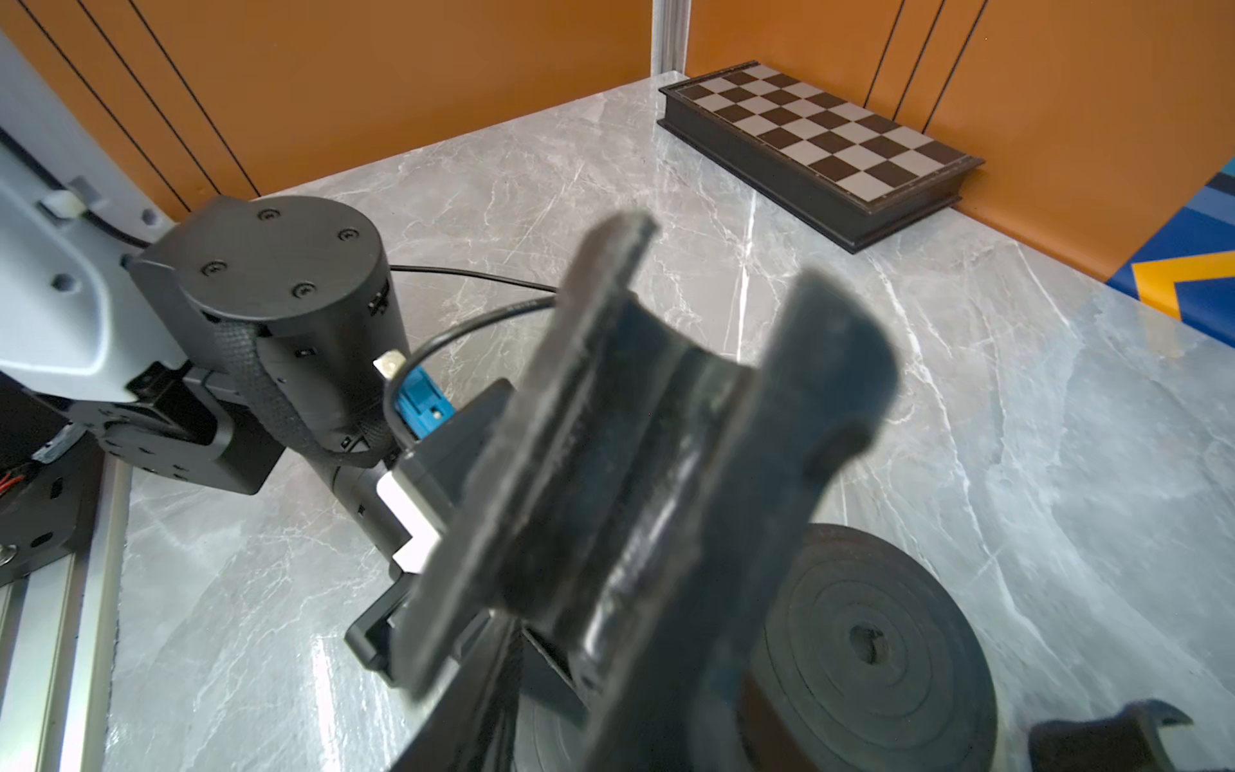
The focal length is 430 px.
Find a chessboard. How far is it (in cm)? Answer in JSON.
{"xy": [846, 167], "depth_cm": 41.0}
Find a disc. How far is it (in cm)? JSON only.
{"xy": [868, 663], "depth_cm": 19.0}
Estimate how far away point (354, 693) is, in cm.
21.0
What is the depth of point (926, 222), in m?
0.417
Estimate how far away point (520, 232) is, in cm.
43.3
